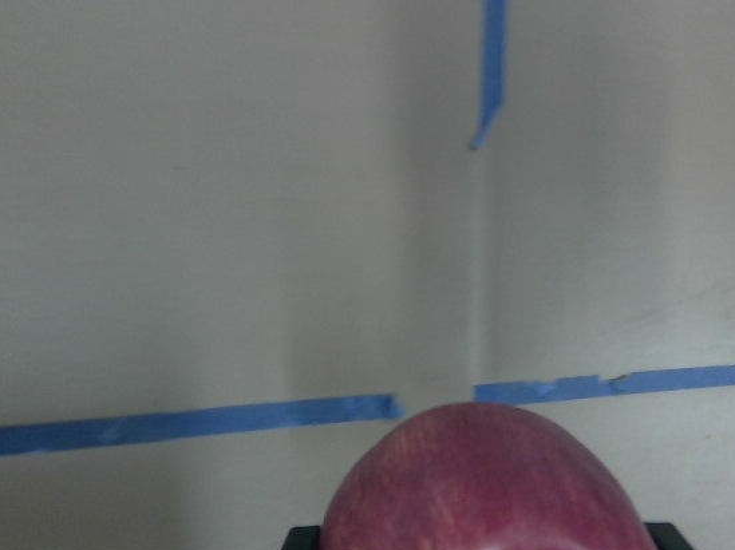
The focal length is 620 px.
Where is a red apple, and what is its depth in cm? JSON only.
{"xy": [478, 527], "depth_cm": 11.4}
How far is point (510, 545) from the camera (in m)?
0.112
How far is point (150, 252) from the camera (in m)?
0.211
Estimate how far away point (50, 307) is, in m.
0.204
